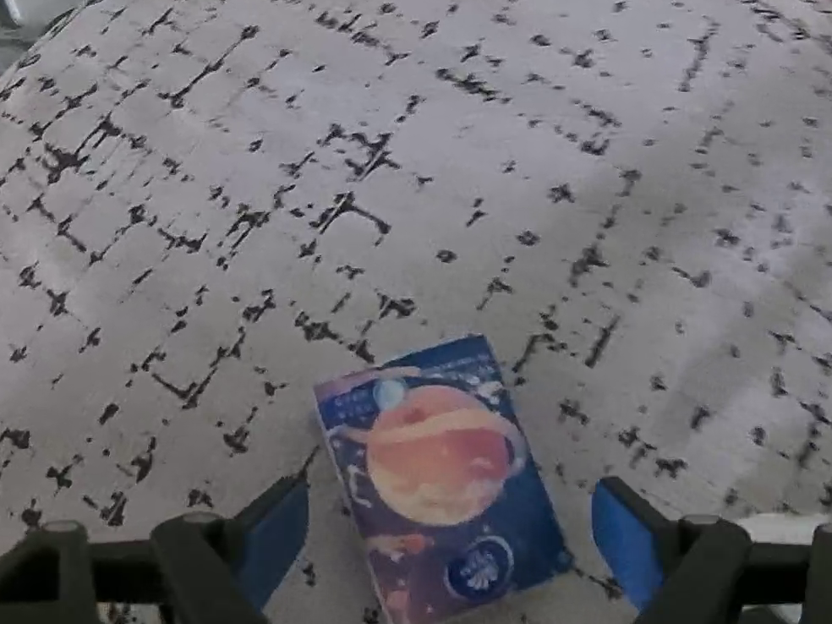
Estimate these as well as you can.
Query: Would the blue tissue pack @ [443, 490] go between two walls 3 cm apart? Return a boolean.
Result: false
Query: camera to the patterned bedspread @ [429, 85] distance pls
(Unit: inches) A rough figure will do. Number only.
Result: 9
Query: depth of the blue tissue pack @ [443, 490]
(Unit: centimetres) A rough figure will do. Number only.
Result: 16
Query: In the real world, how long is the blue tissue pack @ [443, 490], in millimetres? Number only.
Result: 70
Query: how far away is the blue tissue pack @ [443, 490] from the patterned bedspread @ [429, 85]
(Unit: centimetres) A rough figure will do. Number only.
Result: 15
